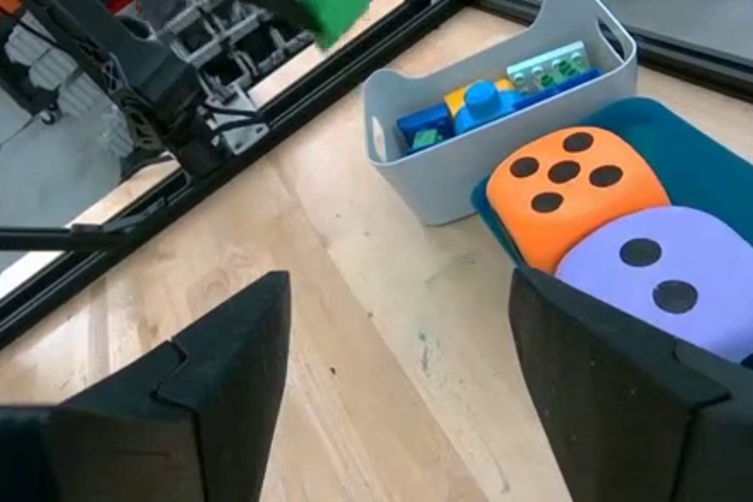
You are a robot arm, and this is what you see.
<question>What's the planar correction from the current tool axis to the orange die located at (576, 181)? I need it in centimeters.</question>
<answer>Right 11 centimeters, down 4 centimeters</answer>
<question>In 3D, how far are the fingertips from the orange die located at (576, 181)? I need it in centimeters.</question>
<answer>22 centimeters</answer>
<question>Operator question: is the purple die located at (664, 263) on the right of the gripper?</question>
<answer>Yes</answer>
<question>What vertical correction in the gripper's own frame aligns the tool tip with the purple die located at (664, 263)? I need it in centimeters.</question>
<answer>Down 6 centimeters</answer>
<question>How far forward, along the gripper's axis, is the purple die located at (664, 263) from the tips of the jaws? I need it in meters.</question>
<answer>0.12 meters</answer>
